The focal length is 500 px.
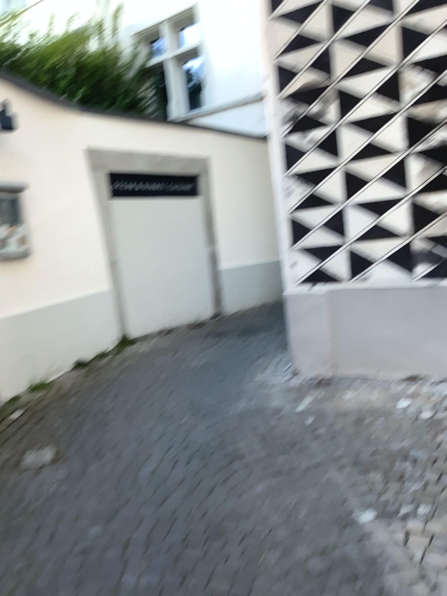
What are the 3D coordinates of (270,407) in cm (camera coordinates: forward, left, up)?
(320, -31, -74)

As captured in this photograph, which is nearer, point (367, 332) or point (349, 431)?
point (349, 431)

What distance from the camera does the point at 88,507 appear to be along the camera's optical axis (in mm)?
2234

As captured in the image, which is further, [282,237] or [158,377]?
[158,377]

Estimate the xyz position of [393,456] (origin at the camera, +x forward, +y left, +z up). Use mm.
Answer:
(2439, -835, -805)

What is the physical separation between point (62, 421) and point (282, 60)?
285 cm

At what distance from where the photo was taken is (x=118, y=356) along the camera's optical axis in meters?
4.67

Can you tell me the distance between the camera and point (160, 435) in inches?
114

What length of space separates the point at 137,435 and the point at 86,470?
418 mm

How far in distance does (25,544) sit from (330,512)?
125 centimetres

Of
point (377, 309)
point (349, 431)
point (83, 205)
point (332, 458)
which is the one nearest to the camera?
point (332, 458)

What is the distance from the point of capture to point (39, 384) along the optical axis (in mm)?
3969

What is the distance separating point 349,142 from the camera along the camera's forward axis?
3334mm

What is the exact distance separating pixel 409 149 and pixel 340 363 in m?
1.53

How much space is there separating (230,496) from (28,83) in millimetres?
3967

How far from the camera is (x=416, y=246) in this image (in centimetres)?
321

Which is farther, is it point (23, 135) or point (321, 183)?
point (23, 135)

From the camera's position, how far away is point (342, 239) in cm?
349

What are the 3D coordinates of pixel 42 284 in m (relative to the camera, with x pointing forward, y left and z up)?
(4.22, 1.52, 0.06)

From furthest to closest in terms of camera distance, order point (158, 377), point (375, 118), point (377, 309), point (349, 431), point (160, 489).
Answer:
point (158, 377) > point (377, 309) > point (375, 118) > point (349, 431) > point (160, 489)

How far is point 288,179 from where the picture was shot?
11.9 feet

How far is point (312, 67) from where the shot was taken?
3.38 m

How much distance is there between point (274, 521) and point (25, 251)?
2954 mm
